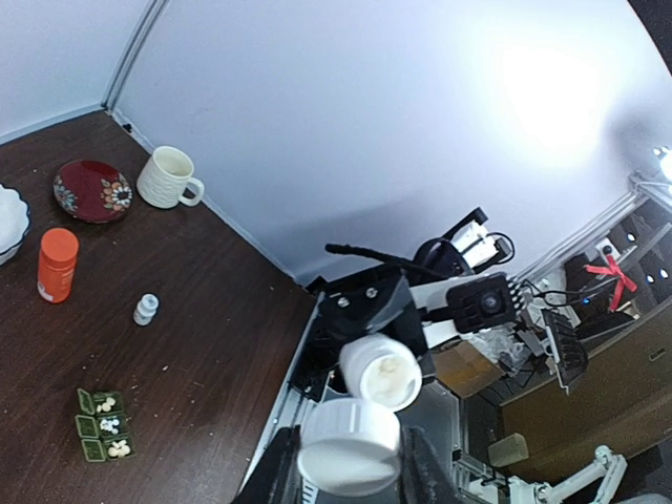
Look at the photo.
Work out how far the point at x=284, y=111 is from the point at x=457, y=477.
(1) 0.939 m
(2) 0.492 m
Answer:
1
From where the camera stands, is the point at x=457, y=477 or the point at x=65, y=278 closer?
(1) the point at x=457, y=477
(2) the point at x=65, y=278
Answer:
2
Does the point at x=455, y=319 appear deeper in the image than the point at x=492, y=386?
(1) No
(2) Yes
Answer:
1
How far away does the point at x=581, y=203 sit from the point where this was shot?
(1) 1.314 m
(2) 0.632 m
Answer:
2
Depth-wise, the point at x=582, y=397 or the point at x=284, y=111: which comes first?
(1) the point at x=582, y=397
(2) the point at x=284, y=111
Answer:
2
